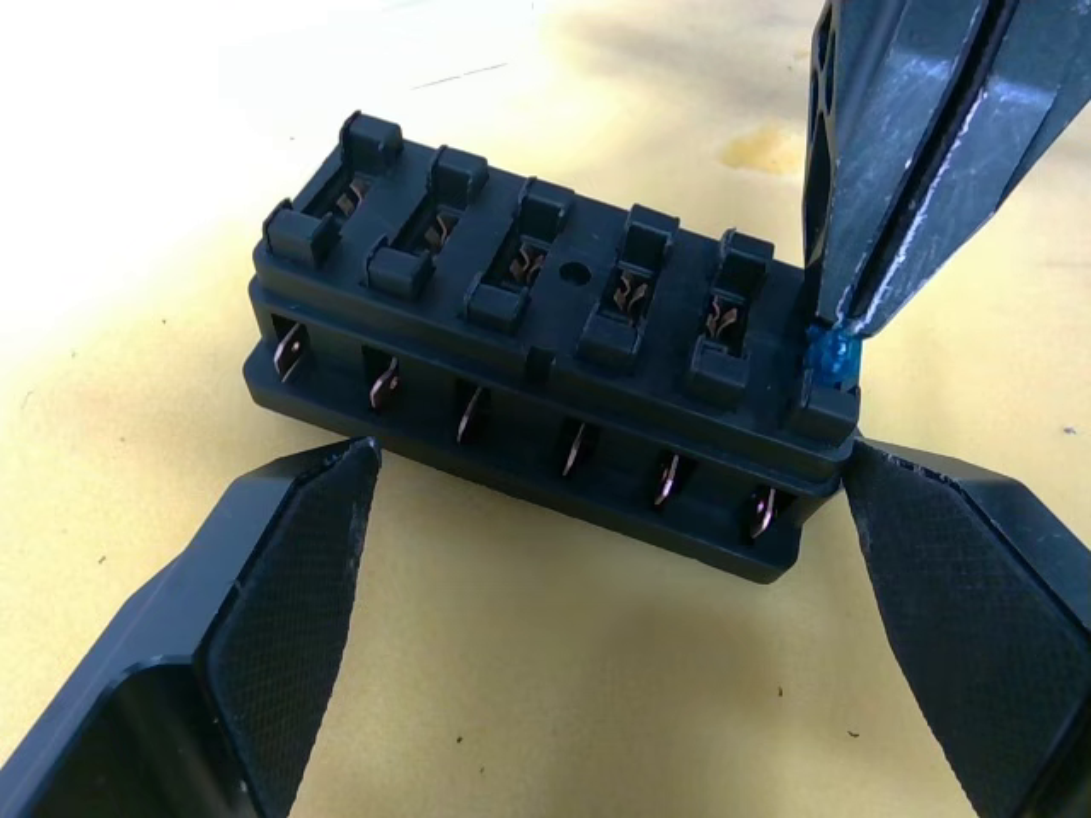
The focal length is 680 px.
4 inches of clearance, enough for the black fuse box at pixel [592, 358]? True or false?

true

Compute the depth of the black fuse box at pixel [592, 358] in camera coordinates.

approximately 9.5 centimeters

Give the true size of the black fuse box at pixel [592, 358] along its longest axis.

approximately 8.9 centimeters

